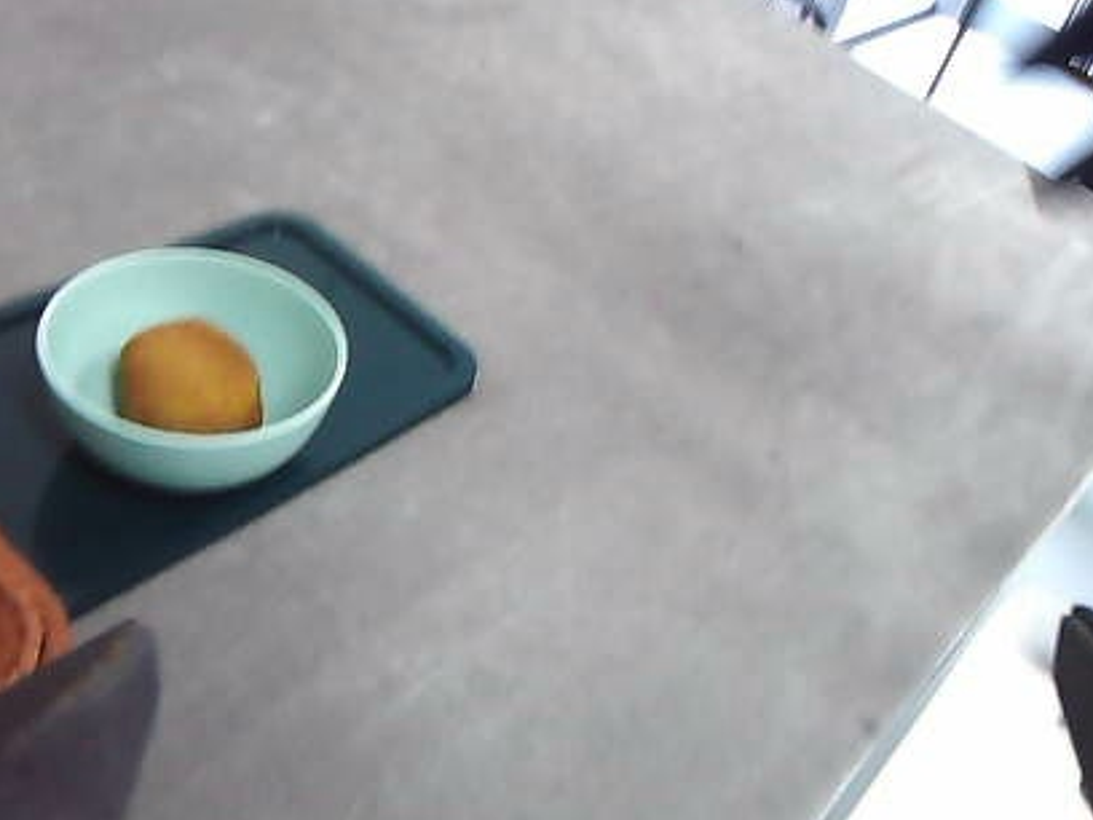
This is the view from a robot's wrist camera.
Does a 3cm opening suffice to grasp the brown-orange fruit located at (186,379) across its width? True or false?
False
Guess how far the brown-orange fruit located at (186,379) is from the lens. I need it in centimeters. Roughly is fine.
50cm
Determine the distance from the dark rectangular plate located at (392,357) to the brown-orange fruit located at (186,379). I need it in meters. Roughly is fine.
0.13m
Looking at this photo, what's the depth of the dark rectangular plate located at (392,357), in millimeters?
620mm
